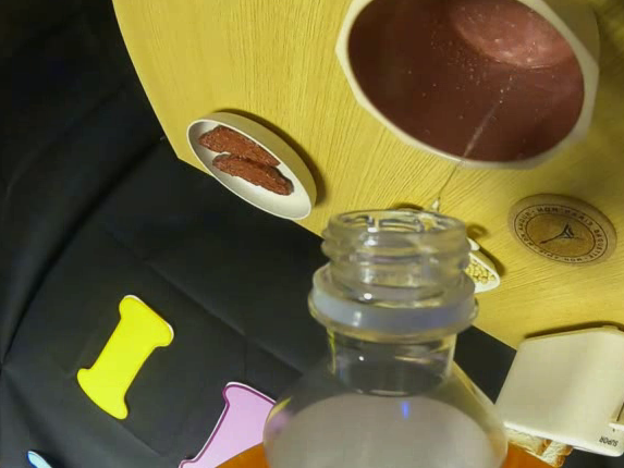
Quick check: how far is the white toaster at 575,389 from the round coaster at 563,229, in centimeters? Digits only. 21.8
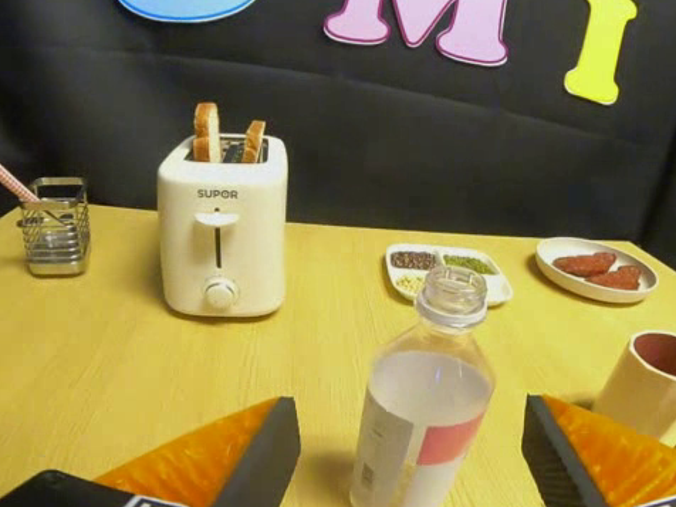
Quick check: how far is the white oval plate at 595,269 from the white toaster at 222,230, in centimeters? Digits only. 54.2
